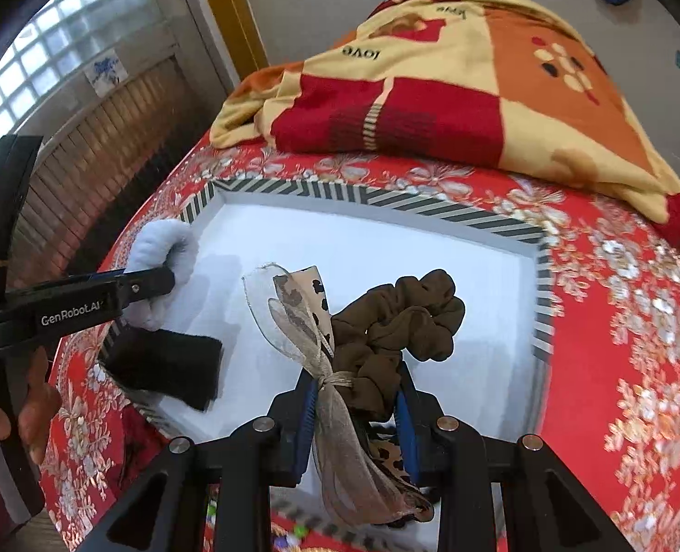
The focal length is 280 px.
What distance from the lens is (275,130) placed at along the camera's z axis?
32.5cm

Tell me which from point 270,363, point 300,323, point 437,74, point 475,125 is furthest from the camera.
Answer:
point 437,74

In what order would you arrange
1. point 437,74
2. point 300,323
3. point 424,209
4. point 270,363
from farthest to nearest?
point 437,74 > point 424,209 > point 270,363 > point 300,323

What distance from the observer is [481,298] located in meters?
0.188

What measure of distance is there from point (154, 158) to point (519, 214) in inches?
25.65

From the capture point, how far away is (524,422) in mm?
119

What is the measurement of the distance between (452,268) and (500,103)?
8.39 inches

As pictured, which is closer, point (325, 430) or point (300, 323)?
point (325, 430)

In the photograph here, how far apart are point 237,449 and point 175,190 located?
1.407 ft

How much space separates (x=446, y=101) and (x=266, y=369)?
315mm

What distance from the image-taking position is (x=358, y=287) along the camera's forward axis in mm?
212

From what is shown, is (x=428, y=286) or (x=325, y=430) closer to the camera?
(x=325, y=430)

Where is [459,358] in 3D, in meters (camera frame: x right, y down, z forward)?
(0.078, 0.053, 0.168)

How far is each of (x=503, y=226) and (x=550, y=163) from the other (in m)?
0.122

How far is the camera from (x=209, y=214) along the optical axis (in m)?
0.292

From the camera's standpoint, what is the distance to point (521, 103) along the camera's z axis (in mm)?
230

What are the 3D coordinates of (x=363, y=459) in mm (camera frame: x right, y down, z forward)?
(8, 66, 86)

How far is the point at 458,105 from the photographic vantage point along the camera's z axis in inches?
9.78

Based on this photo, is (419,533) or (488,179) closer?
(419,533)

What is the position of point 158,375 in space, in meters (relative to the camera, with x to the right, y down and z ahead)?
(-0.141, 0.073, 0.176)

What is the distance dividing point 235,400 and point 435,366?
14.1cm

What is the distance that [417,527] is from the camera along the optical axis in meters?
0.114

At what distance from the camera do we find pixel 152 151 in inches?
18.36
